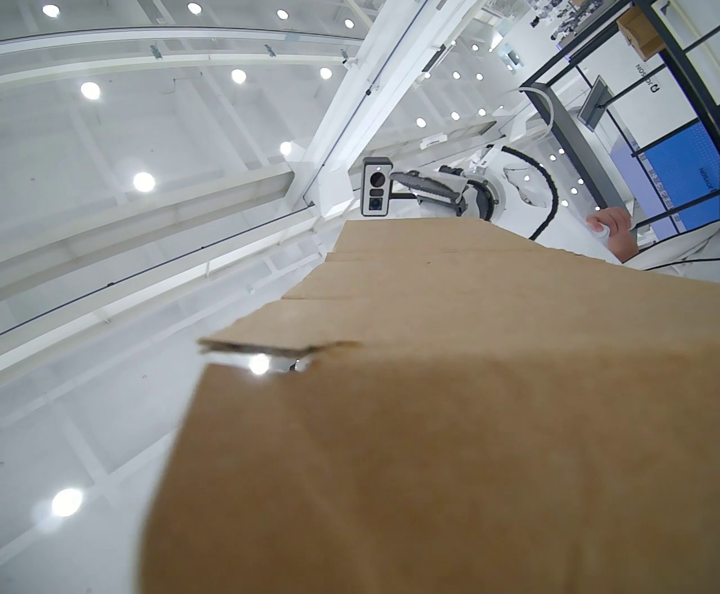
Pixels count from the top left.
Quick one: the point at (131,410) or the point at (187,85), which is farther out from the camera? The point at (187,85)
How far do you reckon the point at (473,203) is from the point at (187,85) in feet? 15.4 feet
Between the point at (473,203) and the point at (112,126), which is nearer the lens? The point at (473,203)
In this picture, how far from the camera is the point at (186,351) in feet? 10.6 feet
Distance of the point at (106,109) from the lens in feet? 10.0 feet
